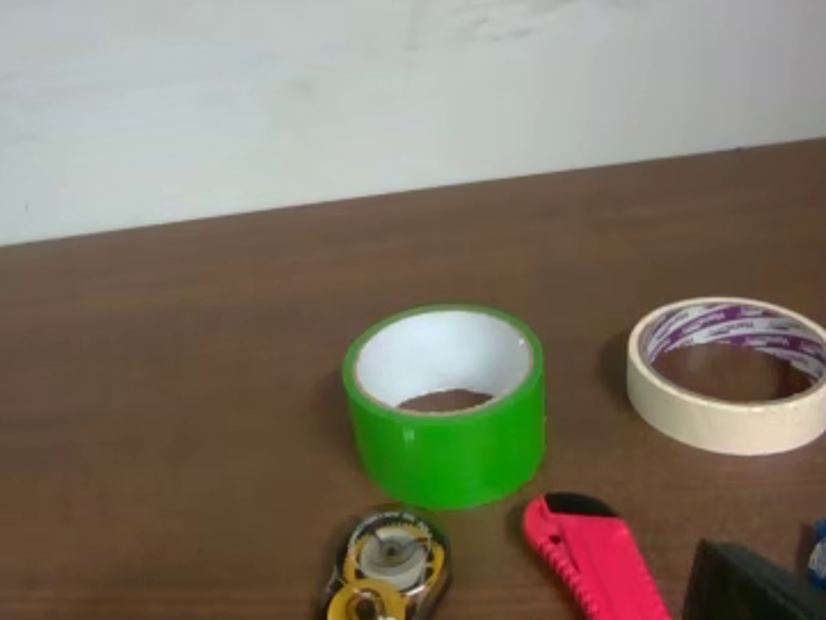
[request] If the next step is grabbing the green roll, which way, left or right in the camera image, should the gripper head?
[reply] Right.
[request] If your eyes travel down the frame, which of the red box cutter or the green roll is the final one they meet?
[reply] The red box cutter.
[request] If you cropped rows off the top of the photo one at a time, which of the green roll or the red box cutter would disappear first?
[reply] The green roll.
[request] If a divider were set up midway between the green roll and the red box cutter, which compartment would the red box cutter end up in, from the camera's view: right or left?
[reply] Right.
